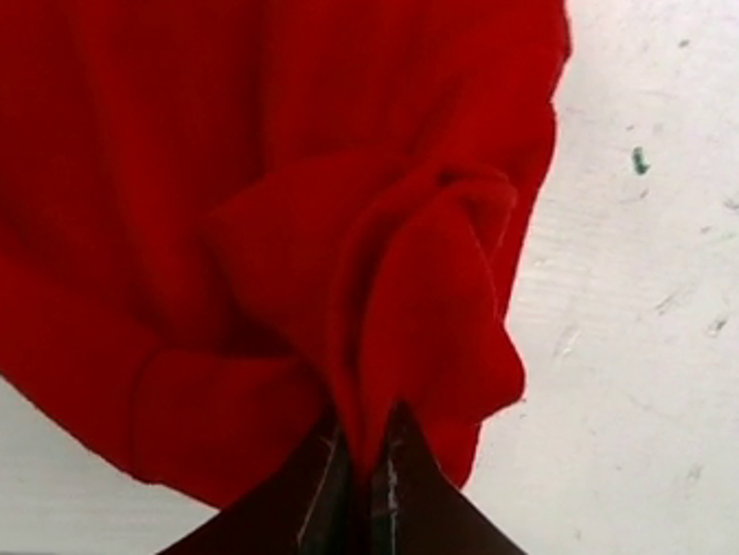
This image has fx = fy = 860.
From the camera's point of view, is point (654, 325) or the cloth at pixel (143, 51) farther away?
point (654, 325)
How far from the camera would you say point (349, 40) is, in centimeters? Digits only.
21.8
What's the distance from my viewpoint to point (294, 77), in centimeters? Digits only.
22.0
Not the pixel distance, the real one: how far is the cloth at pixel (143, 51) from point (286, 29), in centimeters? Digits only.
3.6
